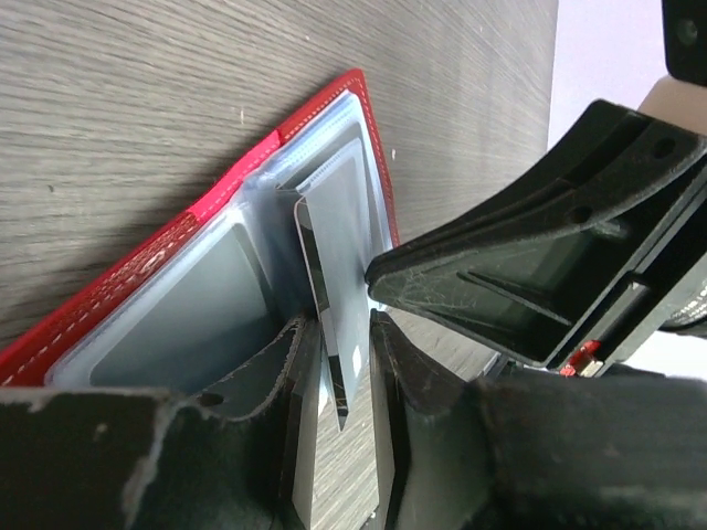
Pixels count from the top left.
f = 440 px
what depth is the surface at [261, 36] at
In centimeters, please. 13.2 centimetres
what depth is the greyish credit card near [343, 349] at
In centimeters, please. 15.0 centimetres
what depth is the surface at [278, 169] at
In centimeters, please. 13.7 centimetres
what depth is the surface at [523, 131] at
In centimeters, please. 48.1 centimetres
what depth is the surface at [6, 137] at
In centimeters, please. 8.0 centimetres
